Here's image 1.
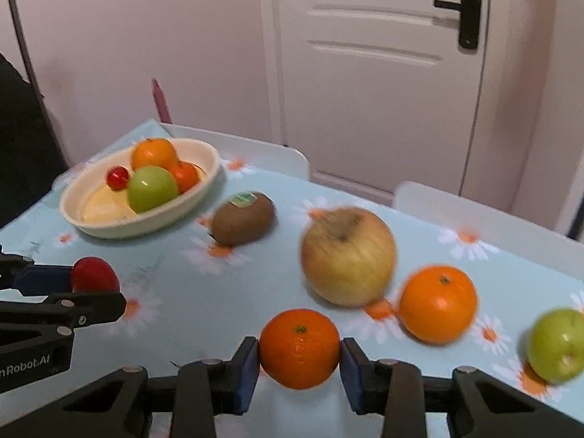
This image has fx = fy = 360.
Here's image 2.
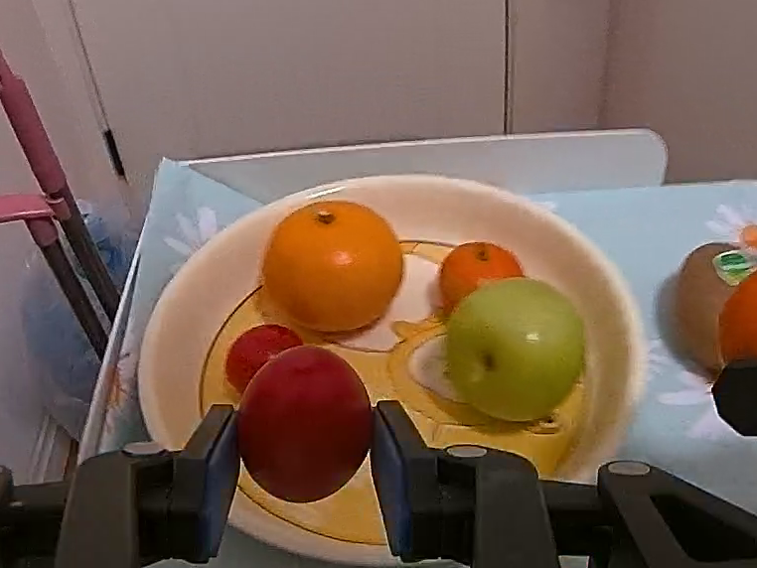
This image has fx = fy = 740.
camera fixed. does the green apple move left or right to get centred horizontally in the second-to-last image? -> Left
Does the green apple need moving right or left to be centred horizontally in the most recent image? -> Left
